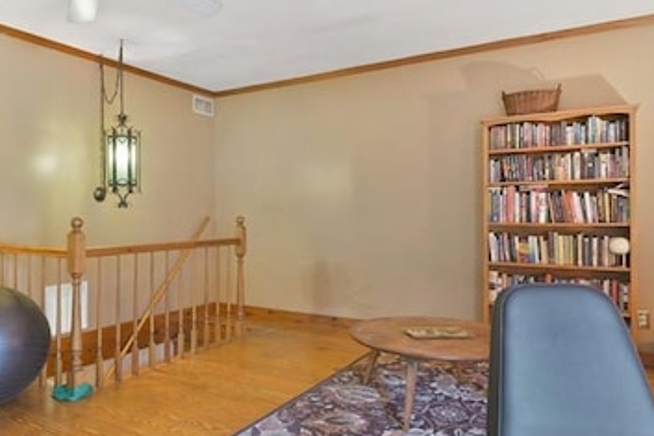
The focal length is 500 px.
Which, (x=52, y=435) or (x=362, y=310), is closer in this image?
(x=52, y=435)

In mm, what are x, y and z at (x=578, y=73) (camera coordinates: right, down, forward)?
(2011, -1192, 4428)

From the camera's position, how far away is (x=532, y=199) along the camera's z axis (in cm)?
432

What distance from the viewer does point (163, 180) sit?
17.3 feet

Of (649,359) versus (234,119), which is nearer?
(649,359)

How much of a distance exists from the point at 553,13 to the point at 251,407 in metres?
3.57

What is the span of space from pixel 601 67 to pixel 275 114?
3072 millimetres

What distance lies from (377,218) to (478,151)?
113 centimetres

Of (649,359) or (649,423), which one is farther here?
(649,359)

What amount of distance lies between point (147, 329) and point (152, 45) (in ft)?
9.04

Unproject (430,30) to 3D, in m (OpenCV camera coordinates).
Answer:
(0.81, -1.53, 4.22)

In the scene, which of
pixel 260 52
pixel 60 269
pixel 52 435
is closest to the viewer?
pixel 52 435

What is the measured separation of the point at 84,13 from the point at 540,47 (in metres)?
3.70

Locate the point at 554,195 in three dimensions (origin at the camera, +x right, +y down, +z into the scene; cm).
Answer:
(177, -18, 431)

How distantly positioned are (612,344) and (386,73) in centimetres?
413

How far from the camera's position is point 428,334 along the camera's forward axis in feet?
10.4

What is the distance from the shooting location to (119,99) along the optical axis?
4.67m

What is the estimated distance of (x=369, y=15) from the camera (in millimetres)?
3833

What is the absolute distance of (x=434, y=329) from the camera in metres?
3.33

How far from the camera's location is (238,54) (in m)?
4.61

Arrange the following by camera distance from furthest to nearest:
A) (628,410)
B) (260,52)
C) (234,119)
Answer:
(234,119) > (260,52) > (628,410)

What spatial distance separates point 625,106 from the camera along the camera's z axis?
13.1ft

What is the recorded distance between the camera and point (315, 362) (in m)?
4.04
